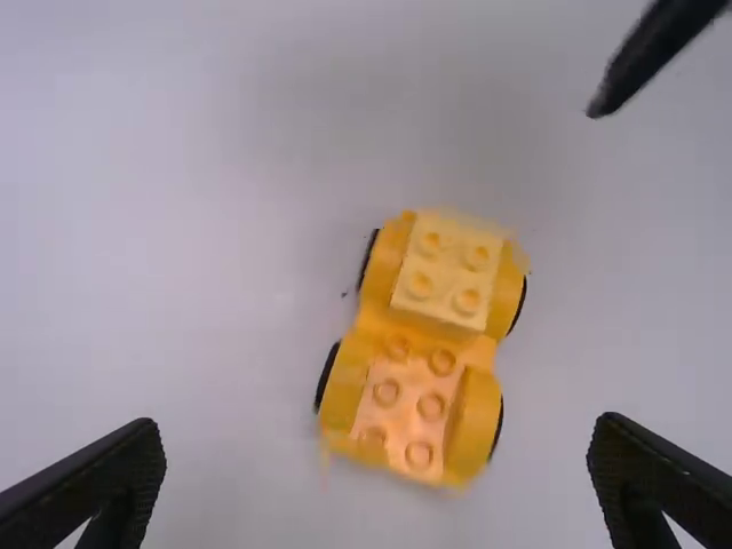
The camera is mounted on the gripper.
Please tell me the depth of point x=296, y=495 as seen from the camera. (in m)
approx. 0.155 m

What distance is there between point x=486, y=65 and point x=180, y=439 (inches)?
approx. 9.3 in

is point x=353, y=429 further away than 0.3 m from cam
no

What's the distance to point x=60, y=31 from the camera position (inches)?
approx. 9.1 in

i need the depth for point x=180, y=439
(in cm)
approx. 15.9 cm

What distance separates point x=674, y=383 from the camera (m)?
approx. 0.182 m

